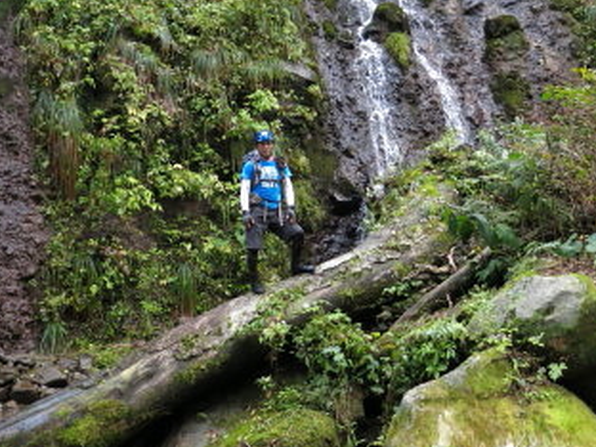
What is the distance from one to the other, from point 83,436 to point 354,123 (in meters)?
7.39

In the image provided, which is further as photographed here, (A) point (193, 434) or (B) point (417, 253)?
(B) point (417, 253)

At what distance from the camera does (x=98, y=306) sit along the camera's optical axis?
913cm

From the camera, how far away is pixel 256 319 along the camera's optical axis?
22.8 ft

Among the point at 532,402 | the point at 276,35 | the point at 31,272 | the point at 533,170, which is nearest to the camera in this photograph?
the point at 532,402

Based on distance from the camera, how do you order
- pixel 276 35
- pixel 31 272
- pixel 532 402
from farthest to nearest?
pixel 276 35 > pixel 31 272 > pixel 532 402

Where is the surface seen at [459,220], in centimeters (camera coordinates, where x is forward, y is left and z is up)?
(706, -159, 4)

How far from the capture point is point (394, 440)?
556 cm

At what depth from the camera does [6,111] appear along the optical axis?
10502 mm

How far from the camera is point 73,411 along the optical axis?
656cm

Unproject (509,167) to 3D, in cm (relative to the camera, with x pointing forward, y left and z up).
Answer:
(733, -217, 59)

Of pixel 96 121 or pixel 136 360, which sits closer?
pixel 136 360

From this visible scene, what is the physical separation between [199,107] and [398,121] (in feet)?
13.0

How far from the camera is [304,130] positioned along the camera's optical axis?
11.4 m

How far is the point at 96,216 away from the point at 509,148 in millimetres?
5369

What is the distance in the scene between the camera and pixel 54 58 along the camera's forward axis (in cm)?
1035

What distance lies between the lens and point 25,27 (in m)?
11.1

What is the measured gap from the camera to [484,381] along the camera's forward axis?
5725 millimetres

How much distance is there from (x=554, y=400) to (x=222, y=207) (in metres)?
5.44

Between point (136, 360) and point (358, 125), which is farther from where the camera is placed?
point (358, 125)

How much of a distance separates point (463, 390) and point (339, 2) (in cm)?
1048

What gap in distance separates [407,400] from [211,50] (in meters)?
6.94

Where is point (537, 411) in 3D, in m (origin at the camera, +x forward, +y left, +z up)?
(5.59, -1.82, -1.42)
